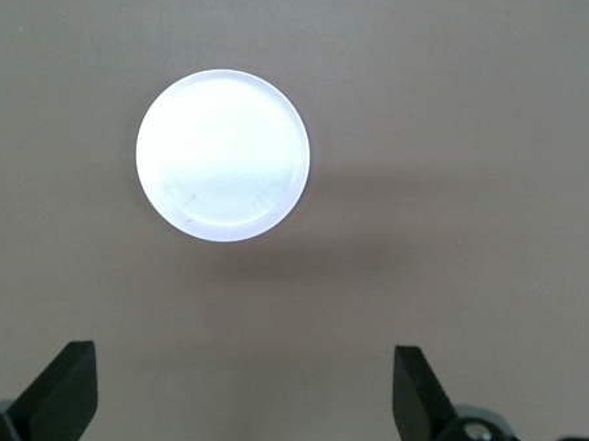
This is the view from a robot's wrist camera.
How far do the arm's fingertips sit from the small white plate near [223, 155]? Report lengths in cm. Roughly is fine. -> 40cm.
